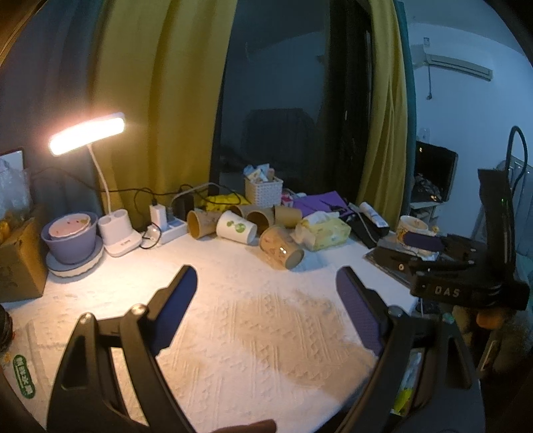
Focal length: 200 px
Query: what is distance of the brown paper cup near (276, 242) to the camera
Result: 41.5 centimetres from the camera.
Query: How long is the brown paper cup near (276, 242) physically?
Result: Looks like 9.9 centimetres.
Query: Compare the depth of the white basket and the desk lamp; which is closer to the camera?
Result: Going with the desk lamp.
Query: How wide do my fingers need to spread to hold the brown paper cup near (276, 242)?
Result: About 5.8 centimetres across.
